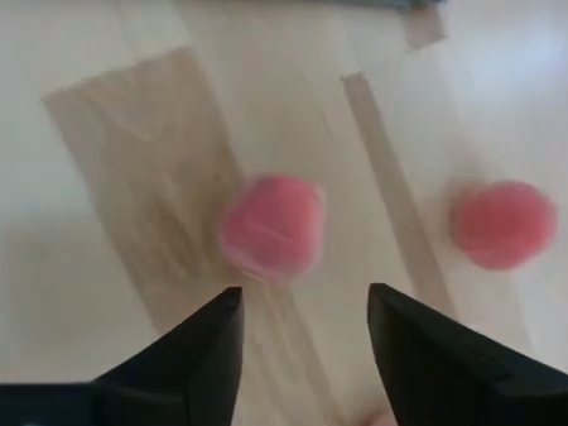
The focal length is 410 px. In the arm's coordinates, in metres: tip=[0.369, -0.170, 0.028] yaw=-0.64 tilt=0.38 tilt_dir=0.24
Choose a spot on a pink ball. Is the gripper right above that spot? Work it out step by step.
Pink ball: pixel (505, 215)
Going straight down, the gripper lands at: (274, 282)
Offset right in the image ~ 0.080 m
Offset up in the image ~ 0.023 m
Image right, in the arm's axes = (cos(yaw), sin(yaw)) = (cos(-0.64), sin(-0.64)) = (0.802, -0.597)
Image up, in the arm's axes = (-sin(yaw), cos(yaw)) = (0.597, 0.802)
Move = offset right * image right + offset up * image up = 0.080 * (0.802, -0.597) + 0.023 * (0.597, 0.802) = (0.078, -0.029) m
New position = tip + move = (0.369, -0.170) + (0.078, -0.029) = (0.447, -0.199) m
Distance to move = sqrt(0.078**2 + (-0.029)**2) = 0.083 m
Lined up (within 0.02 m)? 0.083 >= 0.02, so no
